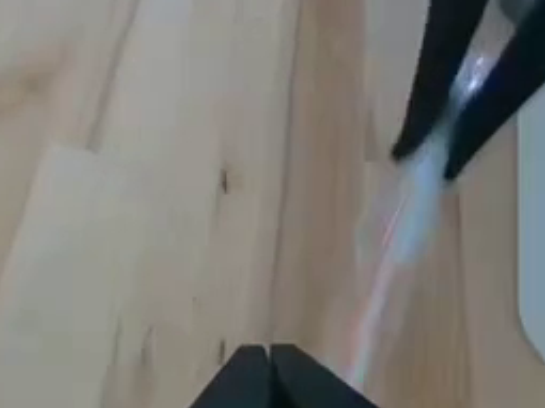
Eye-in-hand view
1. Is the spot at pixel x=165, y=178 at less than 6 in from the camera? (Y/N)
N
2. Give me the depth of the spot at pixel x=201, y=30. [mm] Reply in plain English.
The depth of the spot at pixel x=201, y=30 is 332 mm.
